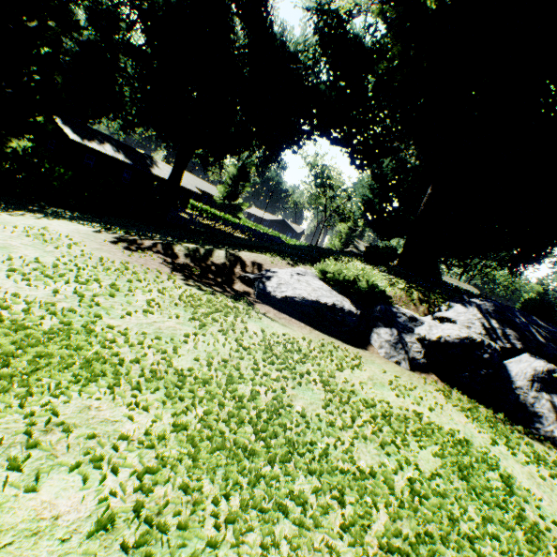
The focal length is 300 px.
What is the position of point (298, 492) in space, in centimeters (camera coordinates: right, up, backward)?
(21, -220, -310)

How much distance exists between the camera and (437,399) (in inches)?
296

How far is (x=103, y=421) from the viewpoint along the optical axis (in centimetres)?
304

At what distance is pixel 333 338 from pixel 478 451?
14.4 feet

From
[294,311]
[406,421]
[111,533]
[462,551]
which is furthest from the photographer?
[294,311]

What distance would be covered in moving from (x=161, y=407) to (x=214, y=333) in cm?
256

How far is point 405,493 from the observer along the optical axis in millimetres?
3748

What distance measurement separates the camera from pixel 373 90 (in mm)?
21738

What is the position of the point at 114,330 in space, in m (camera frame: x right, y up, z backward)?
(-2.54, -0.81, -4.75)

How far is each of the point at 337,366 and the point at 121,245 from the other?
7548 millimetres

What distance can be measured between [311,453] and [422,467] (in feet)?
6.53

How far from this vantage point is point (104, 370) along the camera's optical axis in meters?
3.70

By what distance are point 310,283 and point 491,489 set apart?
7.14 metres

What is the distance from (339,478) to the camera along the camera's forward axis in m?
3.46

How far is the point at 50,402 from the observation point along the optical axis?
9.84ft

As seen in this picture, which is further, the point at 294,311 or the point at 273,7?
the point at 273,7

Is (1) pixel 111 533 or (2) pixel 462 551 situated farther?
(2) pixel 462 551

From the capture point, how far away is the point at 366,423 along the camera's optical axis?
197 inches

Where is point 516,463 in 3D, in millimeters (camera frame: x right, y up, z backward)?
(4655, -3627, -5785)

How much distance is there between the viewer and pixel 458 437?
5721mm

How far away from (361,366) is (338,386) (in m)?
1.82

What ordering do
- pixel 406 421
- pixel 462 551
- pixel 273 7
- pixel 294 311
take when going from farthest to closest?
1. pixel 273 7
2. pixel 294 311
3. pixel 406 421
4. pixel 462 551

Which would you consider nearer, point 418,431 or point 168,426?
point 168,426
